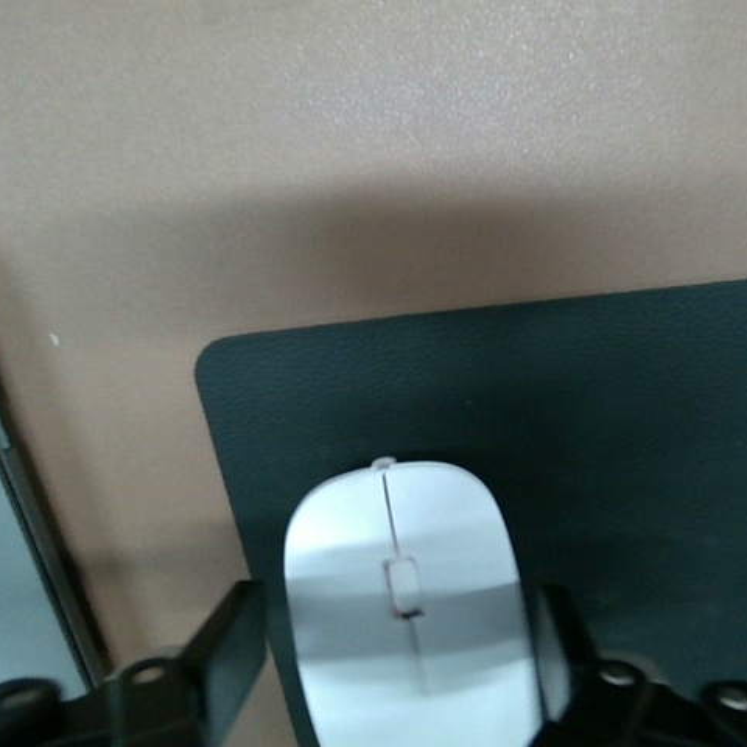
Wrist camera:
Question: Please find the distance between the white mouse at (402, 624) and the gripper's fingertips. In m, please.
Answer: 0.018

